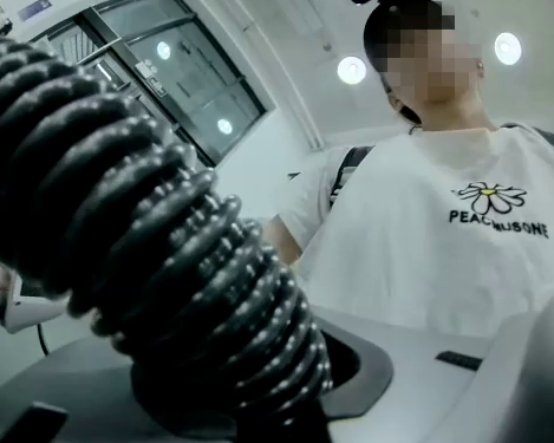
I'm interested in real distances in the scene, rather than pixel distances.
Checking: how far is the spot at pixel (142, 93) from the spot at pixel (228, 90)? 183 centimeters
distance from the spot at pixel (150, 67) to the spot at pixel (376, 138)? 460 centimeters
How far off is the spot at pixel (150, 67) from whoever took this picture? 181 centimeters
Is it more than 100 centimeters from the camera to the spot at pixel (176, 139)? yep
Distance of the spot at pixel (144, 98) from the lens? 195 centimeters
Estimate the true distance between the spot at pixel (160, 97) and the spot at pixel (144, 98). 24 centimeters
How far is the spot at pixel (376, 138) from where the picture was taken? 366 centimeters
How far does the camera sit from the spot at pixel (160, 97)? 207 centimeters
